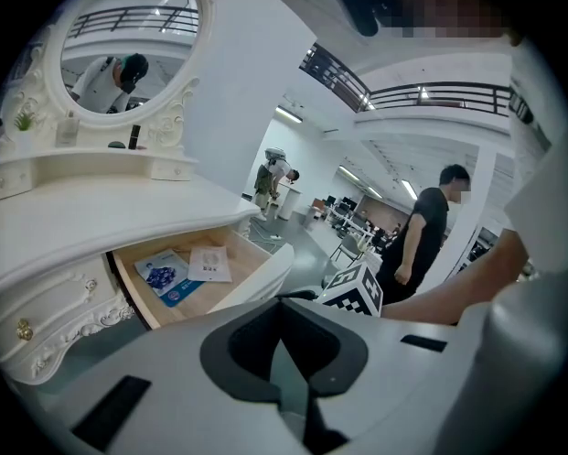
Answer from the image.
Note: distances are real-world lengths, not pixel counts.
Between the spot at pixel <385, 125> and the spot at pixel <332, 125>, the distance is 4.4 ft.
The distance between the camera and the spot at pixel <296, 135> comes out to 10.1 ft.
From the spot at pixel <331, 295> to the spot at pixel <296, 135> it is 12.4 ft.
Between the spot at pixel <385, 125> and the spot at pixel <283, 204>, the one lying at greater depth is the spot at pixel <283, 204>.
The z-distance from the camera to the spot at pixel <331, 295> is 0.5 ft.
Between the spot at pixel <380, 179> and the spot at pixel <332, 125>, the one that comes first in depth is the spot at pixel <332, 125>.
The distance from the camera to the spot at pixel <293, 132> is 10.0 ft.
